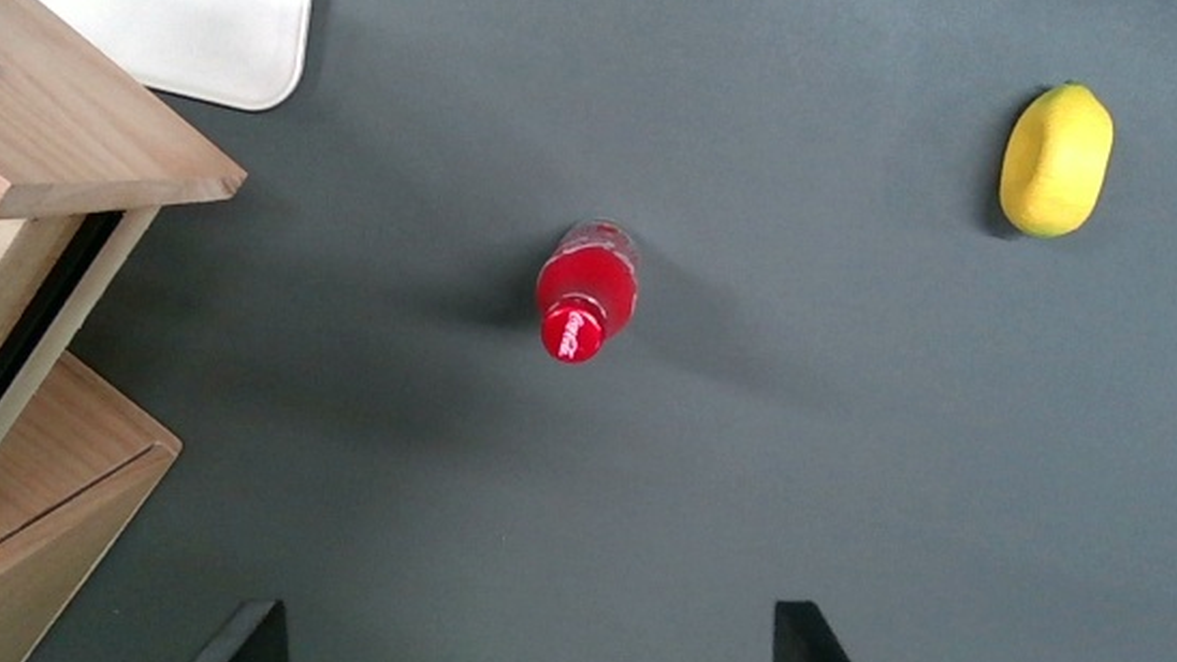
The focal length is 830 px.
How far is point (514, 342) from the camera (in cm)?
56.3
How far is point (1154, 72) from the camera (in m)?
0.481
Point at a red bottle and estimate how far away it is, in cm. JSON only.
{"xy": [583, 295], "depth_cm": 38.2}
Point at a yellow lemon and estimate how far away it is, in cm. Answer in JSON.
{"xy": [1059, 164], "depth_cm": 45.2}
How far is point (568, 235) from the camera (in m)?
0.516
